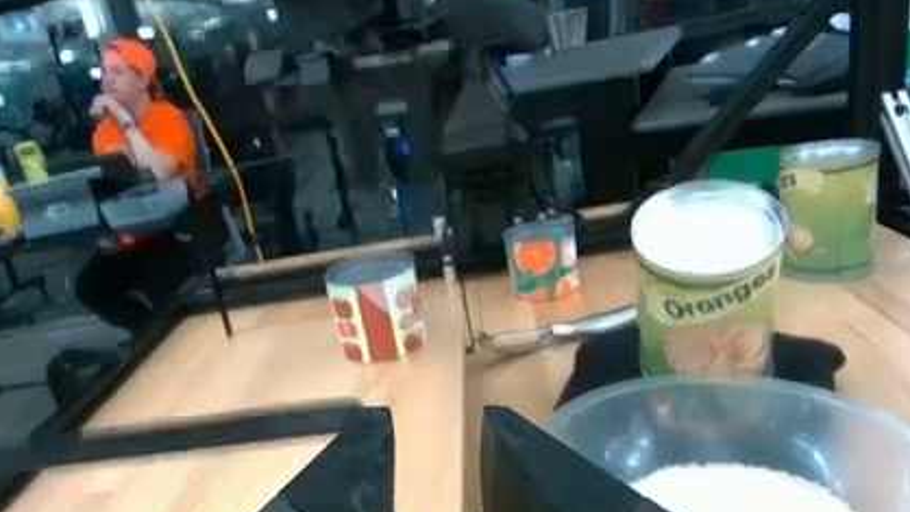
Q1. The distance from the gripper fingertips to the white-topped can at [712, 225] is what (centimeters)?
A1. Looks like 27.7 centimeters.

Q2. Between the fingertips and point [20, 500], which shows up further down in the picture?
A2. In the picture, point [20, 500] appears further down.

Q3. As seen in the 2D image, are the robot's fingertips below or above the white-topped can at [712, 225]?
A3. The robot's fingertips appear below the white-topped can at [712, 225] in the 2D image.

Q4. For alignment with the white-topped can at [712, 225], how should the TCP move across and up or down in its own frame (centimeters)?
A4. The gripper should go 15.2 centimeters to the right and 2.0 centimeters down.

